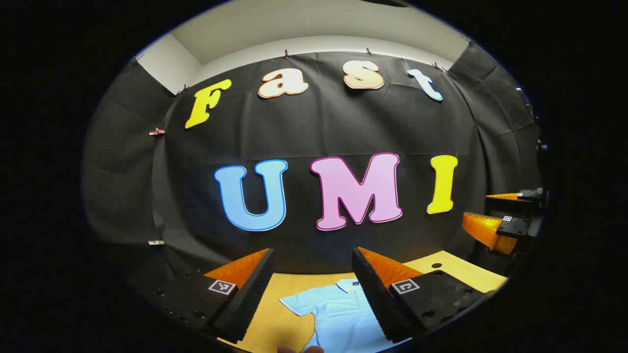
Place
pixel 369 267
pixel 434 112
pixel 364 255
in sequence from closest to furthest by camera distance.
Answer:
pixel 369 267 → pixel 364 255 → pixel 434 112

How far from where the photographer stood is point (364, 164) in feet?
1.951

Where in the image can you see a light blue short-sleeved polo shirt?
(339, 313)

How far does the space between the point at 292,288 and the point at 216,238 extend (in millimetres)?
461

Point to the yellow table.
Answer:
(460, 272)

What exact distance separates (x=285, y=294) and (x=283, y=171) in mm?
615

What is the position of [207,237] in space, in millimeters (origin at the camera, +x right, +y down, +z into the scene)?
(-547, 344, 629)

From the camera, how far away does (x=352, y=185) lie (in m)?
0.592

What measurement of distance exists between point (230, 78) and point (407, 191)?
3.858 ft

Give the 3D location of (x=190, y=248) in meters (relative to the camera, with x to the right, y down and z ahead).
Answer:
(-0.668, 0.432, 0.582)

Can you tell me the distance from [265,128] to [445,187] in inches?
33.51

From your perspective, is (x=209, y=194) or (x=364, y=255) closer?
(x=364, y=255)

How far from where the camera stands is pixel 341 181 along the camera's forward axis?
0.593 metres

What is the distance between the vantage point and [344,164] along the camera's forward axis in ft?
1.952

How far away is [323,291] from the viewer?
510 millimetres

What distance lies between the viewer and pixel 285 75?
649 mm

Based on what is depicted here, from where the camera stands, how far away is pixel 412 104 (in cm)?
54.6

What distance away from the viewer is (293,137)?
24.01 inches

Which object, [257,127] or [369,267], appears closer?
[369,267]
